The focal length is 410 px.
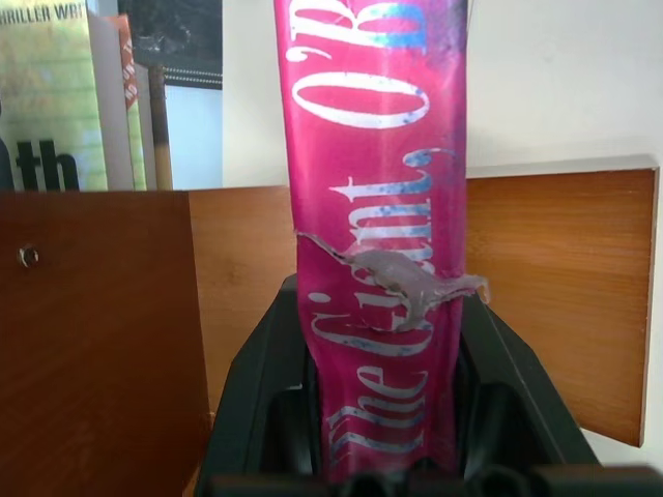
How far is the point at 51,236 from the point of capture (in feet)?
0.484

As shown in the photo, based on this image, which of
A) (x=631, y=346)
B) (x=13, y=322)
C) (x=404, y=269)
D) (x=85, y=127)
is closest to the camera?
(x=404, y=269)

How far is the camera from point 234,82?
54.0 centimetres

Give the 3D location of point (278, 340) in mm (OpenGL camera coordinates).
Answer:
(-9, -15, -68)

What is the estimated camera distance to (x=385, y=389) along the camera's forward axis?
61 millimetres

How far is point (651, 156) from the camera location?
8.49 inches

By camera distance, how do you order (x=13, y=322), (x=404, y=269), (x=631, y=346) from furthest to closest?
(x=631, y=346)
(x=13, y=322)
(x=404, y=269)

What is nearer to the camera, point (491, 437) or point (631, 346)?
point (491, 437)

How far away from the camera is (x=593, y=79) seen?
9.14 inches

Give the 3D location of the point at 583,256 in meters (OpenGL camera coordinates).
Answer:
(0.149, -0.004, -0.240)

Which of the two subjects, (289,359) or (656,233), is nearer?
(289,359)

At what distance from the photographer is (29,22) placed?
17.5 cm

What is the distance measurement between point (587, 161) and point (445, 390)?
23.2 centimetres

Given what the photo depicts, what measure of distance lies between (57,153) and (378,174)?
0.189 m

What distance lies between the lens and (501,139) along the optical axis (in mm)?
277

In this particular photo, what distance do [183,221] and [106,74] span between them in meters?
0.087

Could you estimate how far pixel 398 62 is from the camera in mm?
56

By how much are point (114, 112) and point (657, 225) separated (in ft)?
0.936

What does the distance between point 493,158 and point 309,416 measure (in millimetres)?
265

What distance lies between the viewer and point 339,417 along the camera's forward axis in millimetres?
63

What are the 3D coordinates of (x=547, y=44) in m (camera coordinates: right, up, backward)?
(0.133, 0.127, -0.248)

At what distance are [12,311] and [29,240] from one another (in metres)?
0.024

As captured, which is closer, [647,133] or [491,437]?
[491,437]
